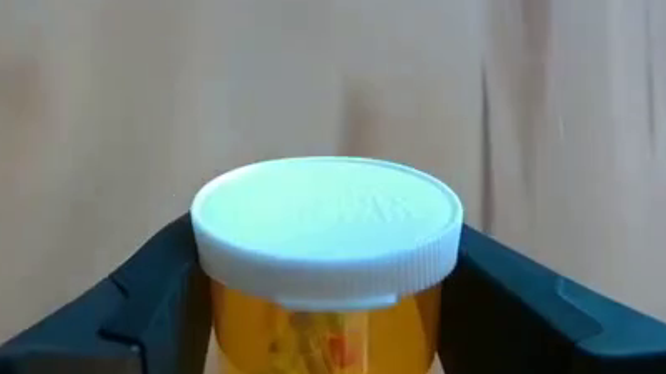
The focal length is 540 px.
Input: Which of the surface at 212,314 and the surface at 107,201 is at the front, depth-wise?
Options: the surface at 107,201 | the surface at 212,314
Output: the surface at 212,314
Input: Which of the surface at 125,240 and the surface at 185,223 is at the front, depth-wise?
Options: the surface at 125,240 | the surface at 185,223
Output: the surface at 185,223
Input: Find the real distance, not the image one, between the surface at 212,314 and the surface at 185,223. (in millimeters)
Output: 17 millimeters
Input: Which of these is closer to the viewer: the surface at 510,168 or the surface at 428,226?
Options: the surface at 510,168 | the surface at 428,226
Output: the surface at 428,226
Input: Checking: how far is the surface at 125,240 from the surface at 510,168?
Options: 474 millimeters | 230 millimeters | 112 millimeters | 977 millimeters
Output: 112 millimeters
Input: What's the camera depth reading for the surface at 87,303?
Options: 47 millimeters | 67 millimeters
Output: 67 millimeters
